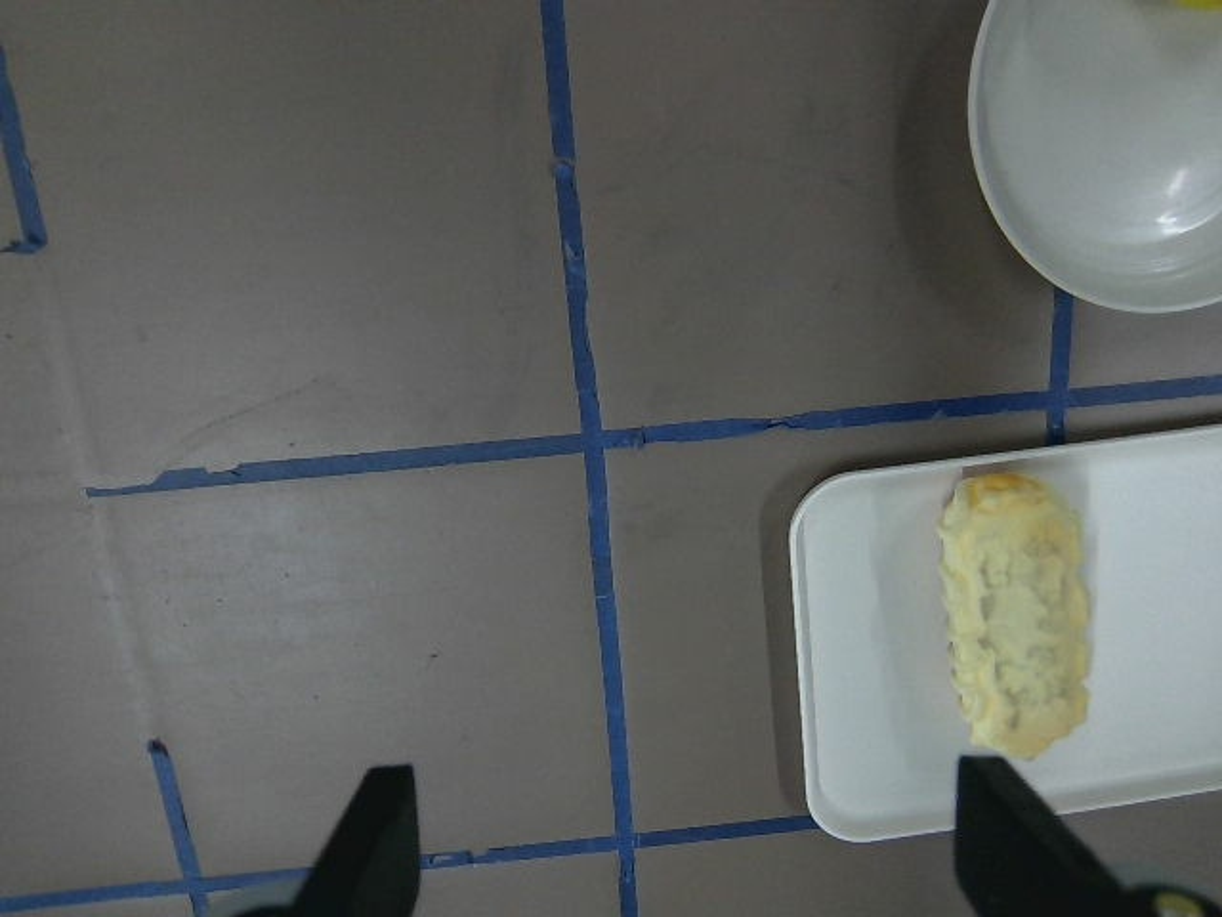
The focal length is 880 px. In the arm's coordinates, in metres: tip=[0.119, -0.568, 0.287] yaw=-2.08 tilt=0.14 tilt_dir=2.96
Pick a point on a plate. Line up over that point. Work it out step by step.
Plate: at (884, 730)
Going straight down, the gripper lands at: (614, 447)
Error right in the picture ≈ 0.150 m
Error up in the picture ≈ -0.168 m
Picture right, in the arm's axes = (cos(yaw), sin(yaw)) = (cos(-2.08), sin(-2.08)) = (-0.487, -0.873)
Picture up, in the arm's axes = (-sin(yaw), cos(yaw)) = (0.873, -0.487)
Move = error right × picture right + error up × picture up = 0.150 × (-0.487, -0.873) + (-0.168) × (0.873, -0.487) = (-0.220, -0.049) m
New position = tip + move = (0.119, -0.568) + (-0.220, -0.049) = (-0.101, -0.617) m
Distance to move = √((-0.220)² + (-0.049)²) = 0.225 m
Lined up already (within 0.02 m)? 0.225 ≥ 0.02, so no
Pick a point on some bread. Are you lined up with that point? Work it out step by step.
Bread: at (1012, 535)
Going straight down, the gripper lands at: (614, 447)
Error right in the picture ≈ 0.191 m
Error up in the picture ≈ -0.040 m
Picture right, in the arm's axes = (cos(yaw), sin(yaw)) = (cos(-2.08), sin(-2.08)) = (-0.487, -0.873)
Picture up, in the arm's axes = (-sin(yaw), cos(yaw)) = (0.873, -0.487)
Move = error right × picture right + error up × picture up = 0.191 × (-0.487, -0.873) + (-0.040) × (0.873, -0.487) = (-0.128, -0.147) m
New position = tip + move = (0.119, -0.568) + (-0.128, -0.147) = (-0.009, -0.715) m
Distance to move = √((-0.128)² + (-0.147)²) = 0.195 m
Lined up (within 0.02 m)? 0.195 ≥ 0.02, so no
